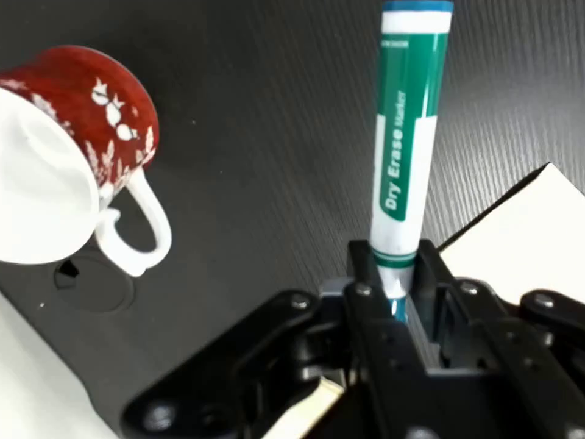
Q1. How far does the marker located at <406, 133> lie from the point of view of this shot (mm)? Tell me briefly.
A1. 129 millimetres.

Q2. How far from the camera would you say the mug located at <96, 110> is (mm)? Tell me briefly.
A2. 223 millimetres or so.

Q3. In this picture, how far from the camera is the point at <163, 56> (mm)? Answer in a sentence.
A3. The camera is 259 millimetres from the point at <163, 56>.

